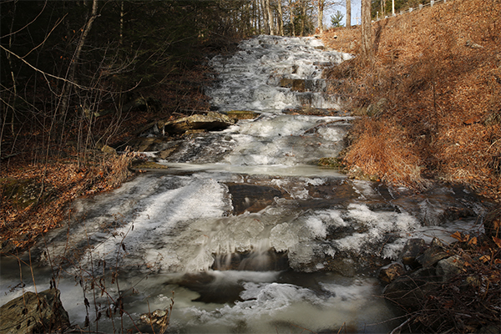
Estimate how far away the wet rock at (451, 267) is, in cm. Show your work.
Edges: (436, 275), (462, 260)
True size ≈ 31.4 cm
Apparent size = √((462 - 436)² + (275 - 260)²) = 30 px
Focal length ≈ 280 px
Depth = focal length · true size / apparent size = 280 · 31.4 / 30 = 293.1 cm
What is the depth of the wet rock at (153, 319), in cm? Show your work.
Edges: (140, 315), (166, 318)
True size ≈ 29.2 cm
Apparent size = √((166 - 140)² + (318 - 315)²) = 26 px
Depth = focal length · true size / apparent size = 280 · 29.2 / 26 = 314.5 cm
